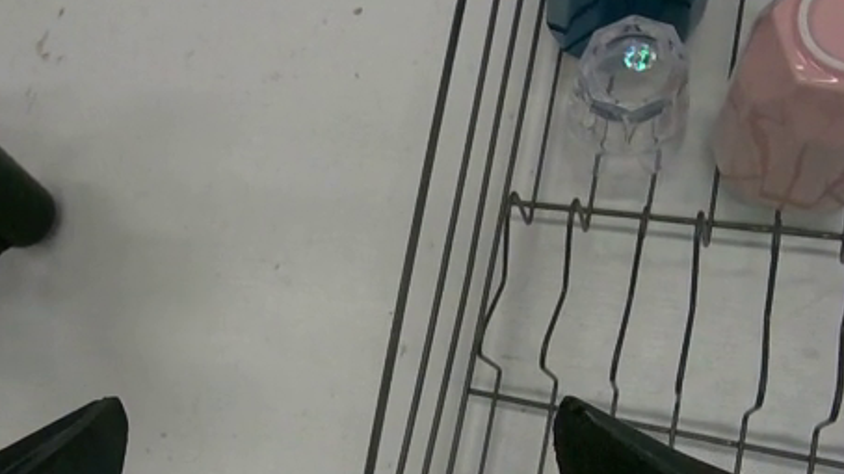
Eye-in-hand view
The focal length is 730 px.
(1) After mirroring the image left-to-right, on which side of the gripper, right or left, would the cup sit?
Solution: left
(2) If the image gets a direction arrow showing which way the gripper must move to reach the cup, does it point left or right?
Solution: right
